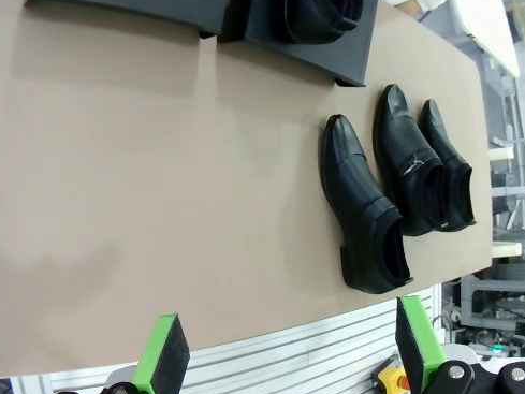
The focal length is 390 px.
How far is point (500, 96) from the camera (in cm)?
374.2
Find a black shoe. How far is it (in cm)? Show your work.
Pixel: (373, 258)
Edge pixels: (341, 115), (382, 292)
Apparent size = √((382 − 341)² + (292 − 115)²) = 182 px
Actual size ≈ 26.7 cm
Depth = focal length × actual size / apparent size = 390 × 26.7 / 182 = 57.2 cm
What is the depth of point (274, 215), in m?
0.517
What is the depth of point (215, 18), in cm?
39.1
